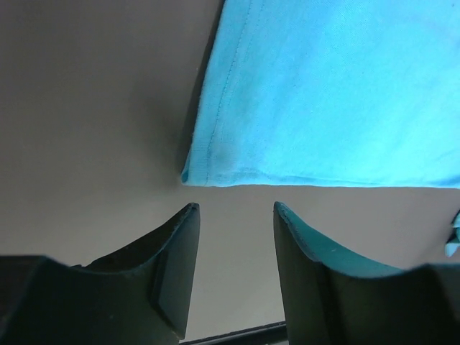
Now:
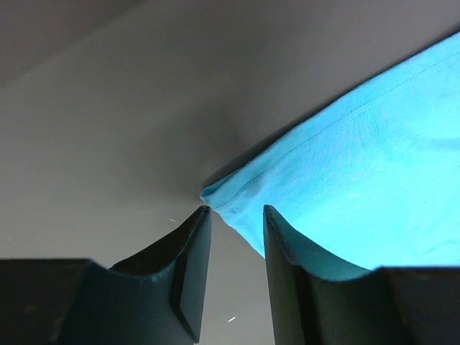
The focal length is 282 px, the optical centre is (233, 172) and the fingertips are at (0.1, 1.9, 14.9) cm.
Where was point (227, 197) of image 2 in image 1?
[204, 168]
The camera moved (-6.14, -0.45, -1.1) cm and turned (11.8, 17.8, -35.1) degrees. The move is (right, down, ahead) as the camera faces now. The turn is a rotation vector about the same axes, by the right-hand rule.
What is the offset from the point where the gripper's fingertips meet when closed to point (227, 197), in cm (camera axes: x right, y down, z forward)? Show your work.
In image 1: (204, 168)
Lens distortion: small
Corrected for the turn = (204, 168) rotated by (-11.8, -17.8, 35.1) degrees = (104, 180)
Shift in x = 104 - 227 = -123 px
Pixels from centre = 104 - 233 = -129 px
Depth = (focal length * move right - pixels from centre * move ahead) / shift = (282 * (-6.14) - (-129) * (-1.1)) / (-123) = (-1731.48 - 141.9) / (-123) = -1873.38 / (-123) = 15.2 cm
Right of the camera = (x - centre x) * depth / focal length = (227 - 233) * 15.2 / 282 = -0.3 cm
Down from the camera = (y - centre y) * depth / focal length = (197 - 172) * 15.2 / 282 = 1.3 cm
Offset = (right, down, depth) - fingertips = (-0.3, 1.3, 15.2) - (0.1, 1.9, 14.9) = (-0.4, -0.6, 0.3) cm
Between the fingers? maybe
